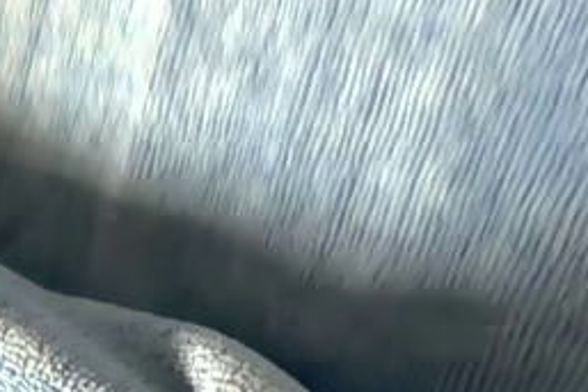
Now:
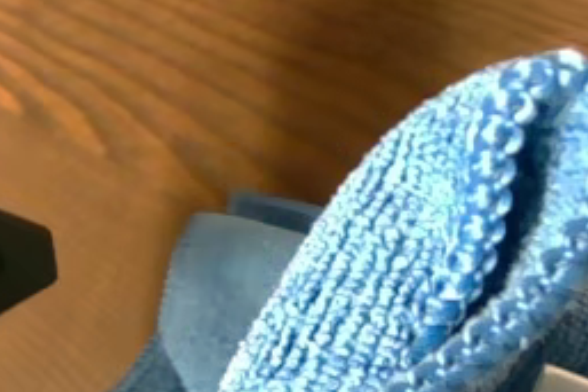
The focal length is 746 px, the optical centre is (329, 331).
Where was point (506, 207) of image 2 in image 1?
moved
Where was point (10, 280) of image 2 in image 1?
moved
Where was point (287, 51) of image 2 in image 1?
out of view
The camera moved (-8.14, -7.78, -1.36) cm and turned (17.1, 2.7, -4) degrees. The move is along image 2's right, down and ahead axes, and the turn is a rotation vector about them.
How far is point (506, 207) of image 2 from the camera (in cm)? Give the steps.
Same point in image 1: it moved, so can't triangulate
Depth ≈ 7.2 cm
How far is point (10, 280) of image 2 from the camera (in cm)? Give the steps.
Same point in image 1: it moved, so can't triangulate
Depth ≈ 17.7 cm
